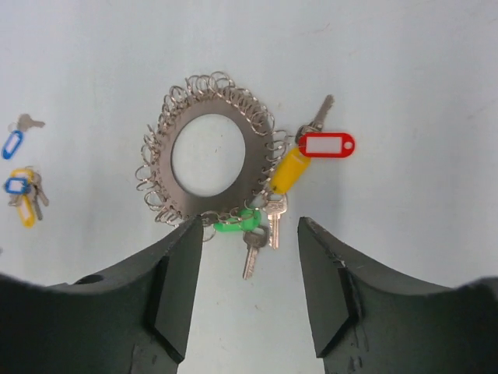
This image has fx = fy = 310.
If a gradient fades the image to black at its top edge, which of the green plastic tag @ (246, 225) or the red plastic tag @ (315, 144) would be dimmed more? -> The red plastic tag
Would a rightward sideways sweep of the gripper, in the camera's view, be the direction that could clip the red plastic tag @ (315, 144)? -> Yes
